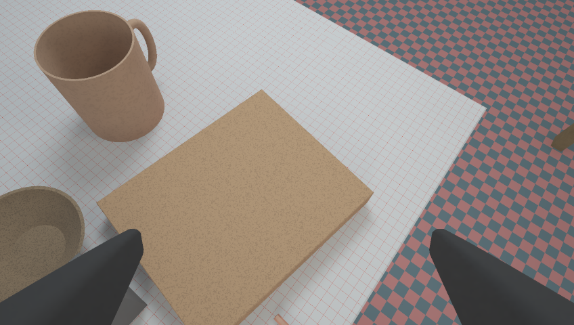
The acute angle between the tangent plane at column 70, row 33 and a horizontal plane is 90°.
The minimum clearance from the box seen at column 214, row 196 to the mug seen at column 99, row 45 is 5.8 cm.
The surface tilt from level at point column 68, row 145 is 0°.
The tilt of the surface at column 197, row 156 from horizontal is 0°.
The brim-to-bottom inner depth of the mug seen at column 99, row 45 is 10.5 cm.
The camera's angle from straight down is 27°.
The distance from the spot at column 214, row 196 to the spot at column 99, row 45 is 22.2 cm.
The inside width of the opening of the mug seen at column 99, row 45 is 8.9 cm.
